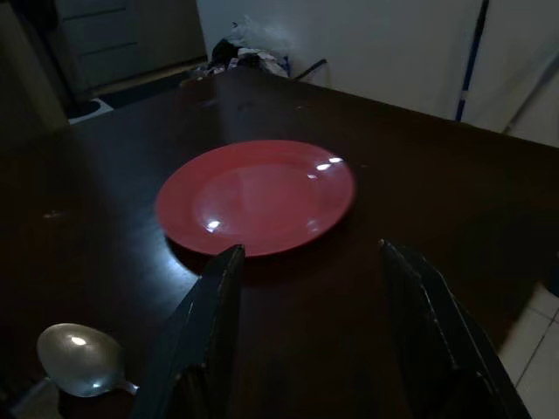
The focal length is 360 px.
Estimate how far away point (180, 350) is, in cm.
6.7
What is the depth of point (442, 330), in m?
0.071
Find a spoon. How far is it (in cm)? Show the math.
Location: (80, 357)
Edges: (84, 327), (89, 397)
Span in the image = √((89 - 84)² + (397 - 327)²) = 70 px
True span ≈ 4.4 cm
Distance from the camera = focal length · true span / span in the image = 360 · 4.4 / 70 = 22.6 cm
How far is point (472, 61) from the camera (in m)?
1.091
